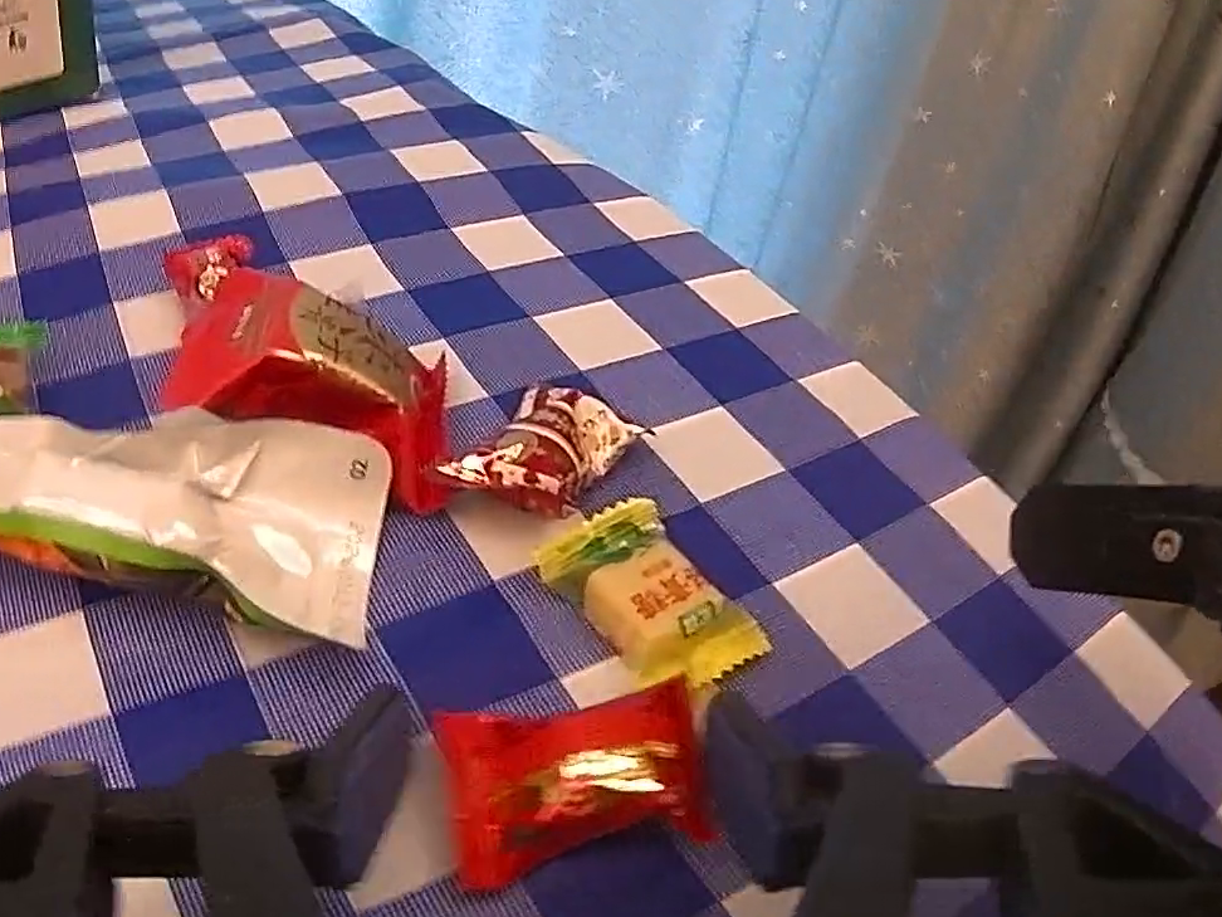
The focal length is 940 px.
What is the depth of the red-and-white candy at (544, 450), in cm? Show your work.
Real size ≈ 2.3 cm
Edges: (513, 417), (582, 491)
Size in pixels = sqrt((582 - 513)^2 + (491 - 417)^2) = 101 px
Distance from the camera = focal length * real size / size in pixels = 940 * 2.3 / 101 = 21.4 cm
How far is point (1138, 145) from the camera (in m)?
0.866
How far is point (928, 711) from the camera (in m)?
0.187
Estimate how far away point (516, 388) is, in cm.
24.7
